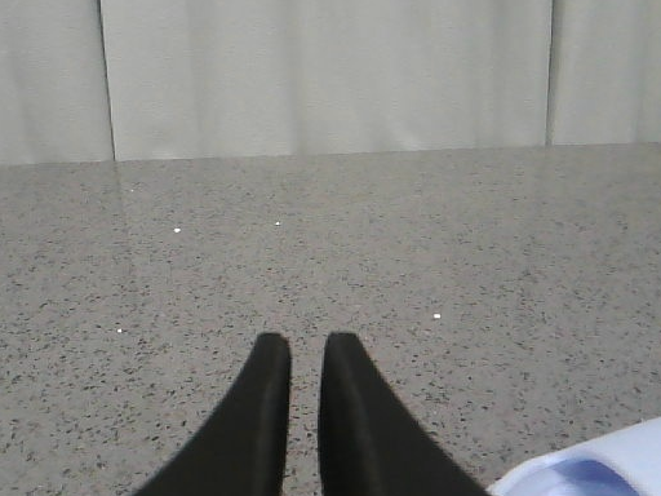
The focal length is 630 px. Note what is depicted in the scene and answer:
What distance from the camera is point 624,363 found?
11.96 inches

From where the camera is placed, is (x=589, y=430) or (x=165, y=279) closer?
(x=589, y=430)

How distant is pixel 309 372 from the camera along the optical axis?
29.9 cm

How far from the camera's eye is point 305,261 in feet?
1.34

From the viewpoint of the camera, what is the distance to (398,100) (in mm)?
639

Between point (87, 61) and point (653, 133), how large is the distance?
579 millimetres

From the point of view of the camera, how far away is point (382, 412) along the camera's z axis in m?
0.09

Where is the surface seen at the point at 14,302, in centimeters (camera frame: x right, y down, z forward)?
(-18.0, 3.1, 36.2)

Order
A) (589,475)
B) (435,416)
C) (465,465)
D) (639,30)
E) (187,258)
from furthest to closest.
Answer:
(639,30)
(187,258)
(435,416)
(465,465)
(589,475)

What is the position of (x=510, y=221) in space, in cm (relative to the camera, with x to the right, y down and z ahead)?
(13.0, -2.0, 46.5)

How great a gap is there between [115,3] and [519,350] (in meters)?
0.47

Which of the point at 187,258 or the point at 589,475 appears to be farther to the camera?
the point at 187,258

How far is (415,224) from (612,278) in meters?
0.14

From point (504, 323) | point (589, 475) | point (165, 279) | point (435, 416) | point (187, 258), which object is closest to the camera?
point (589, 475)

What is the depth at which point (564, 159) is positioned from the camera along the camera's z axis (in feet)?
1.99

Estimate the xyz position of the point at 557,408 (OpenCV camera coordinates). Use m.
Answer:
(0.093, 0.066, 0.274)

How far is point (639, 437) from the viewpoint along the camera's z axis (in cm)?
19.8

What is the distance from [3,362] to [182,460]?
0.901 feet

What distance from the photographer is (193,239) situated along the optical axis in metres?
0.44

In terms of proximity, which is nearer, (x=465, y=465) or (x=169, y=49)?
(x=465, y=465)

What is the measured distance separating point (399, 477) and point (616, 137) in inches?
26.49

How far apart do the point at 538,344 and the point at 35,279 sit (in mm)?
292

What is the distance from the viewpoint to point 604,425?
0.869 feet
